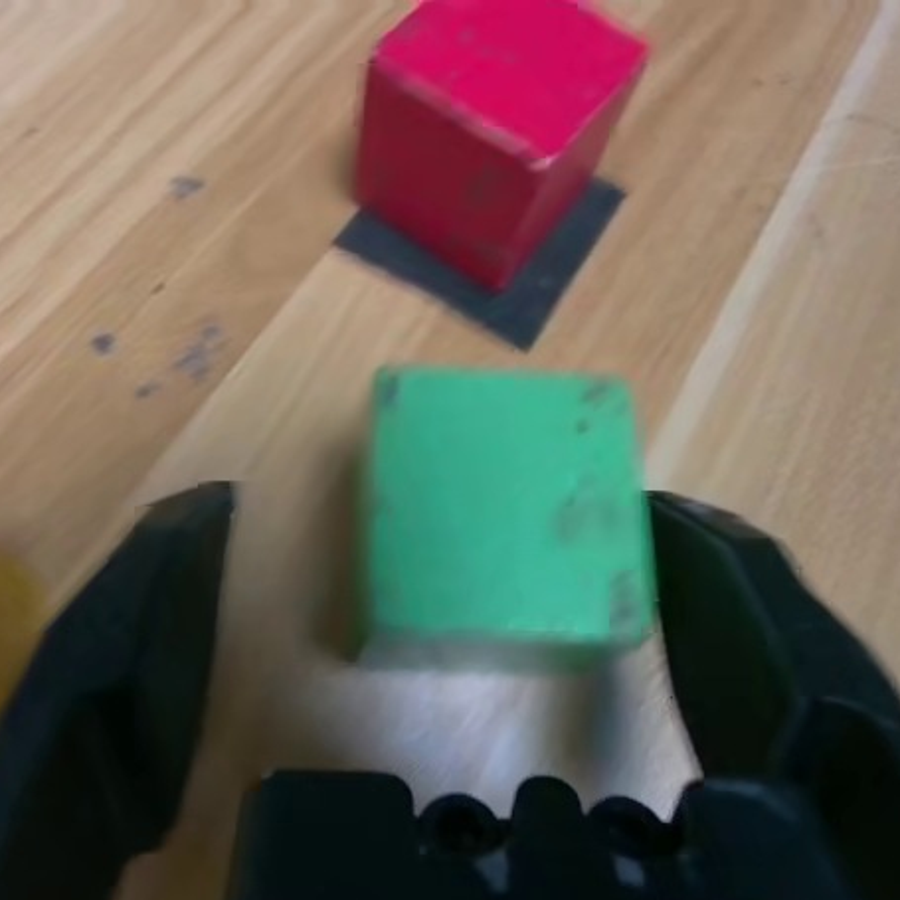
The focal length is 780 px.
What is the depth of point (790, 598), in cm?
9.0
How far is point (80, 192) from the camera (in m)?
0.166
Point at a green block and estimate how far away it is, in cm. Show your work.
Pixel: (509, 529)
Opposite edges: (364, 517), (647, 521)
Apparent size = sqrt((647 - 364)^2 + (521 - 517)^2) = 283 px
Real size: about 3.9 cm
Depth = focal length * real size / apparent size = 780 * 3.9 / 283 = 10.7 cm
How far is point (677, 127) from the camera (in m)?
0.188
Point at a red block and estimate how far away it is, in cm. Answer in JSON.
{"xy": [495, 97], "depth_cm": 13.5}
